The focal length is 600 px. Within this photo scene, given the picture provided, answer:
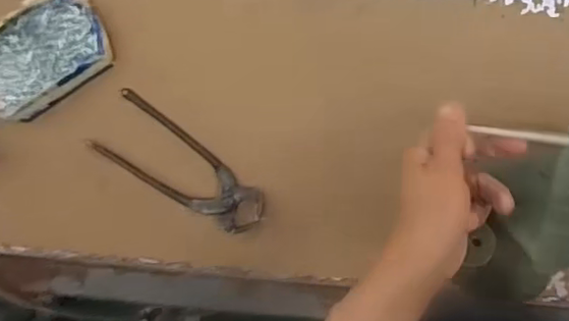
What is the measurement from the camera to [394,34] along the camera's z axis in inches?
22.03

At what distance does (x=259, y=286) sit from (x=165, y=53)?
24.8 centimetres

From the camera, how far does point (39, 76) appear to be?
0.625 metres

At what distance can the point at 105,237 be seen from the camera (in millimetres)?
667

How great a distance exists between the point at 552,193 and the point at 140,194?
1.341 ft

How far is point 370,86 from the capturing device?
0.579 metres

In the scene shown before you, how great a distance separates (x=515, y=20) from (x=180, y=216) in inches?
14.74

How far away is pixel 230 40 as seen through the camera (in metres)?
0.588

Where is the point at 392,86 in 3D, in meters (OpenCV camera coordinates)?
(0.107, -0.073, 0.576)

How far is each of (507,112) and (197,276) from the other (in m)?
0.346

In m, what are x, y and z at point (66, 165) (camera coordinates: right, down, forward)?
(-0.202, 0.002, 0.658)

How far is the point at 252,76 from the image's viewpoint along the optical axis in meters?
0.599

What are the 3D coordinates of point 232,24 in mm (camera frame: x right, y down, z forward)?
(-43, -128, 584)

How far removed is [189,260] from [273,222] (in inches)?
3.43

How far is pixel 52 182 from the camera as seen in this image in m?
0.668

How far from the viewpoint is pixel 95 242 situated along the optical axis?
0.672 metres

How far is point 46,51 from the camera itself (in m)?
0.615
